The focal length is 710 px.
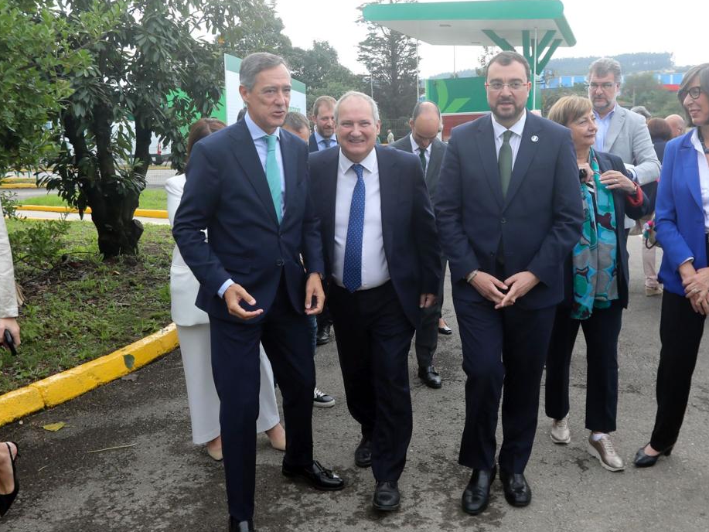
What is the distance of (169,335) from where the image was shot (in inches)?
243

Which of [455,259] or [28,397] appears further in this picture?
[28,397]

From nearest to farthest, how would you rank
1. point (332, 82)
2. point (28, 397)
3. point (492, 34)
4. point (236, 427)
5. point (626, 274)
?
point (236, 427)
point (626, 274)
point (28, 397)
point (492, 34)
point (332, 82)

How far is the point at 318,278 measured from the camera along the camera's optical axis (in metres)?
3.43

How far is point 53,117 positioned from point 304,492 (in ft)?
14.0

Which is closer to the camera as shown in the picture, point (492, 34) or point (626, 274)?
point (626, 274)

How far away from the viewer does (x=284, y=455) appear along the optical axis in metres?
3.86

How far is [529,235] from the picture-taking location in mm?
3387

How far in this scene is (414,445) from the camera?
13.7ft

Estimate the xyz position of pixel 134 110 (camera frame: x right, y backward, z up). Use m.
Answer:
(-2.40, -7.86, 1.69)

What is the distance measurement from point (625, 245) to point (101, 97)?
557 cm

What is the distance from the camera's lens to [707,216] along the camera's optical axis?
349 cm

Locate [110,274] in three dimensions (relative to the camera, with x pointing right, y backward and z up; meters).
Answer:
(-2.68, -7.96, -0.10)

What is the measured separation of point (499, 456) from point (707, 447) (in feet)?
4.40

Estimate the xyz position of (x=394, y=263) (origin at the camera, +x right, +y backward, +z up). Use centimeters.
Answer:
(20, -352, 1)

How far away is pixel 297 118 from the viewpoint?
5938 millimetres

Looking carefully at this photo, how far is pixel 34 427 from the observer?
4635 mm

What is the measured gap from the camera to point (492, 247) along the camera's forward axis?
342 centimetres

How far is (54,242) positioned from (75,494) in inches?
183

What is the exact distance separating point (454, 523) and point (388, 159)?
5.84 ft

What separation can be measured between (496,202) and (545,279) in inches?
17.3

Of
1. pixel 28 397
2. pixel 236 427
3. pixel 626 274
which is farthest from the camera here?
pixel 28 397
